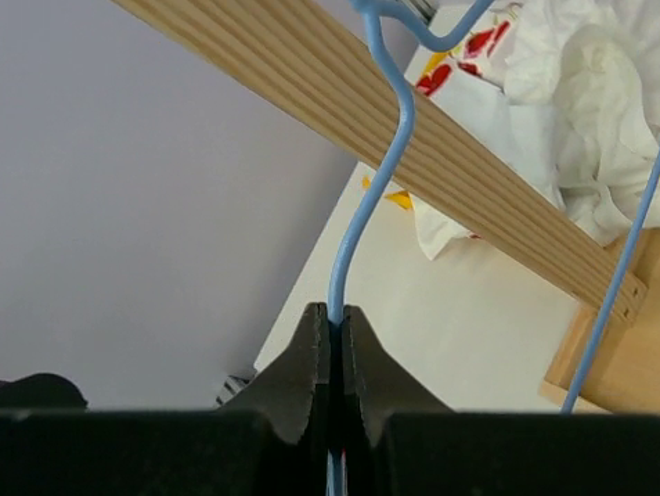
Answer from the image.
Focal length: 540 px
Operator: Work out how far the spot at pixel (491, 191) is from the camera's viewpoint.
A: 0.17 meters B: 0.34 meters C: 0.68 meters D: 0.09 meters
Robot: B
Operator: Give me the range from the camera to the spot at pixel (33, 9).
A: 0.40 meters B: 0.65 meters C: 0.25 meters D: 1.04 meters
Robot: B
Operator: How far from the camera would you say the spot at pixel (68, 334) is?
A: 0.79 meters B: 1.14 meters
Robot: A
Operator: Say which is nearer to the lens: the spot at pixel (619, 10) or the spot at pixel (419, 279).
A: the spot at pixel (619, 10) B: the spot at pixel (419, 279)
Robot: A
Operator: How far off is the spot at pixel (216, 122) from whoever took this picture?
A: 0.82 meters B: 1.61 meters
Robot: A
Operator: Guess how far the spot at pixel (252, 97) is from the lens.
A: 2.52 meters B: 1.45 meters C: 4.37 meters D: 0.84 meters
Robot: D
